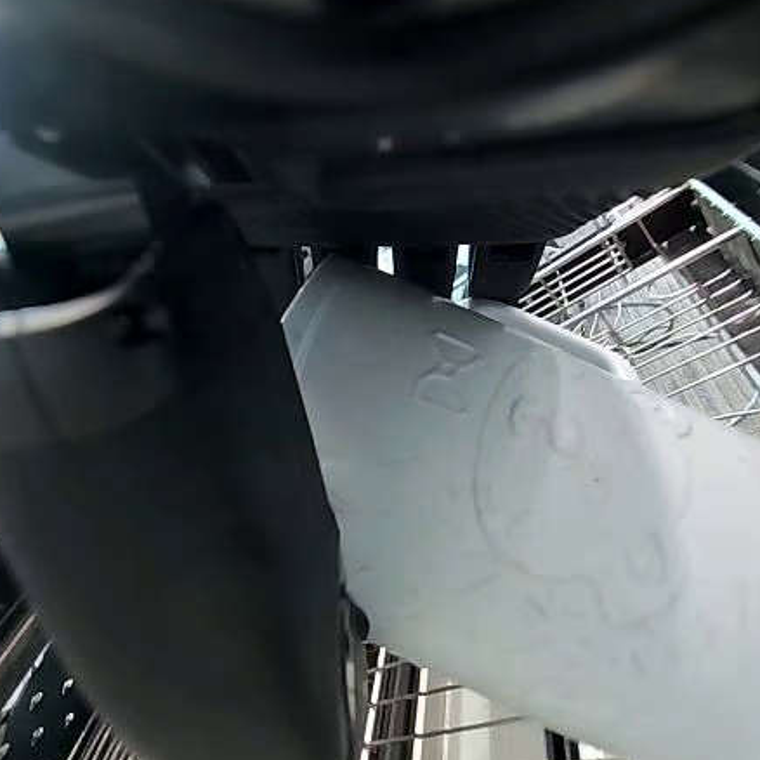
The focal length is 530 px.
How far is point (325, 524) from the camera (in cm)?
6.9
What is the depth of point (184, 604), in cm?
5.8
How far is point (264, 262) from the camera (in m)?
0.075
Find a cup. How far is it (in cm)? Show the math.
Pixel: (585, 556)
Edges: (477, 690), (626, 378)
Apparent size = √((626 - 477)² + (690 - 378)²) = 346 px
True size ≈ 5.7 cm
Distance from the camera = focal length · true size / apparent size = 530 · 5.7 / 346 = 8.7 cm
